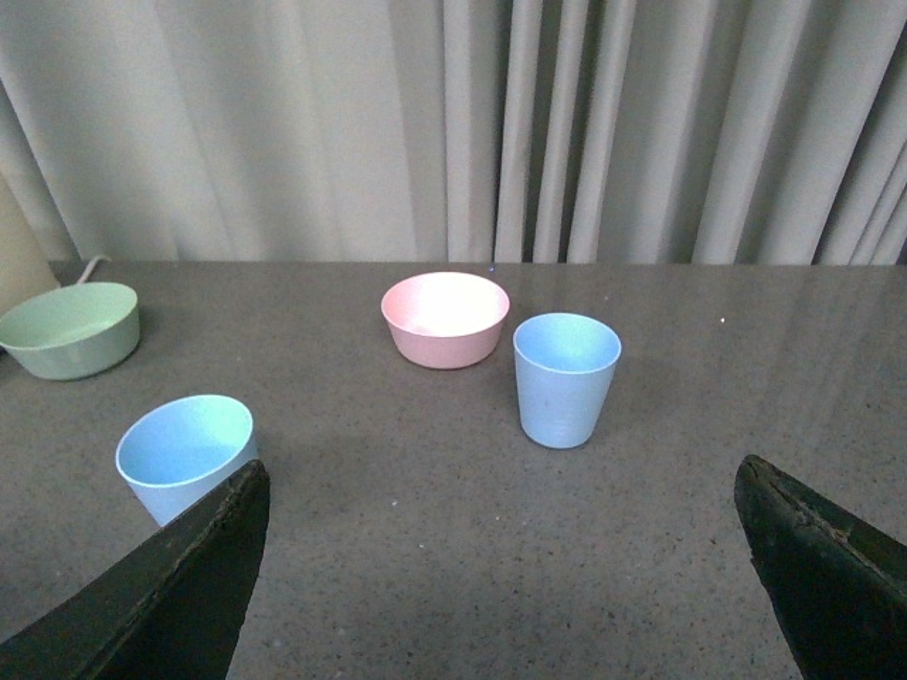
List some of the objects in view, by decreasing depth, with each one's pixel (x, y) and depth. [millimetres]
1. pink bowl: [445, 320], 594 mm
2. beige container: [24, 269], 590 mm
3. light green bowl: [80, 330], 590 mm
4. light blue cup: [566, 363], 455 mm
5. light blue cup: [177, 452], 370 mm

